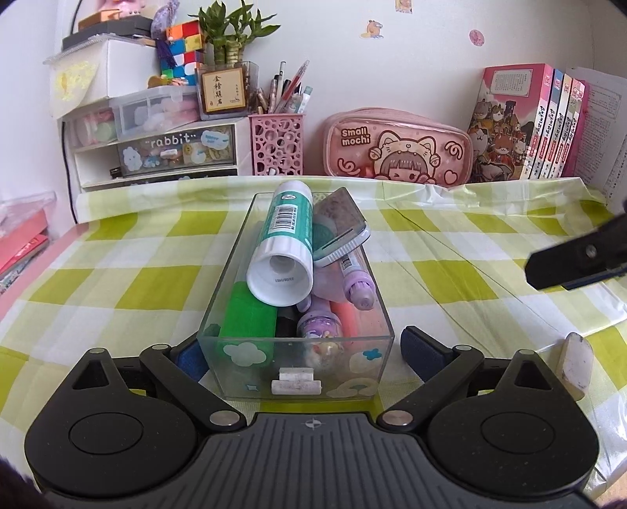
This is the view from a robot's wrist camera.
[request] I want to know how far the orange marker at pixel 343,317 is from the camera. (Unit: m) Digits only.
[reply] 0.135
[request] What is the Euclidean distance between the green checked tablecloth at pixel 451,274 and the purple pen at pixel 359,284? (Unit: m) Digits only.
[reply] 0.136
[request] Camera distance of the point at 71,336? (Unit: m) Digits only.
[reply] 0.147
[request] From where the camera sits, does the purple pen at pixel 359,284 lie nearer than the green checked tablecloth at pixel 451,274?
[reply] yes
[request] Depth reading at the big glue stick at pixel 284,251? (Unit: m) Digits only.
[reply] 0.126
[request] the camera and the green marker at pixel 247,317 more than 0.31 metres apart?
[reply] no
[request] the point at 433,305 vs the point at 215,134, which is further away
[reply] point at 215,134
